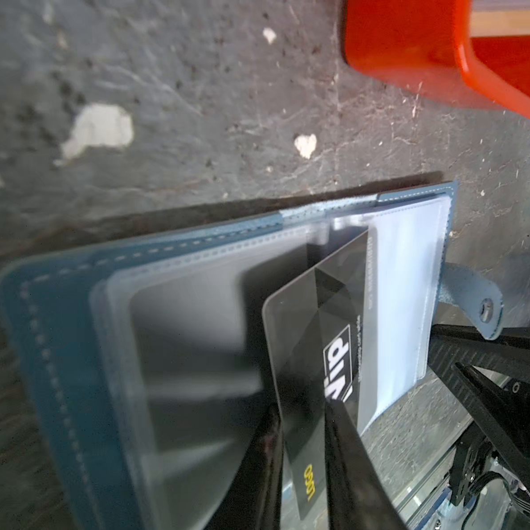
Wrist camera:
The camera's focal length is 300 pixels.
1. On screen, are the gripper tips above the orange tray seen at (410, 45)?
no
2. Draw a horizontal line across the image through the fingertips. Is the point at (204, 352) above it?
yes
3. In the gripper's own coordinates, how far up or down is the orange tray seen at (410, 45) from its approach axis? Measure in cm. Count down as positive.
-9.7
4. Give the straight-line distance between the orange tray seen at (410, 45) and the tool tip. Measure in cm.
10.2
